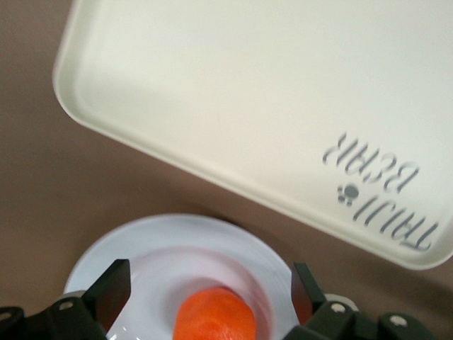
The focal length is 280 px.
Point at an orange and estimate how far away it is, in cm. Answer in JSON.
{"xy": [213, 314], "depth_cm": 22.6}
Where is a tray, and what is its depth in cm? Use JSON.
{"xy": [310, 108], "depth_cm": 23.1}
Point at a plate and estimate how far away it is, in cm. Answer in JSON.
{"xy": [181, 255], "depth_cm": 24.7}
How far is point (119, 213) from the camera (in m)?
0.256
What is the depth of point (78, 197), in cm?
25.4
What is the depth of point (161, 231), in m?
0.226
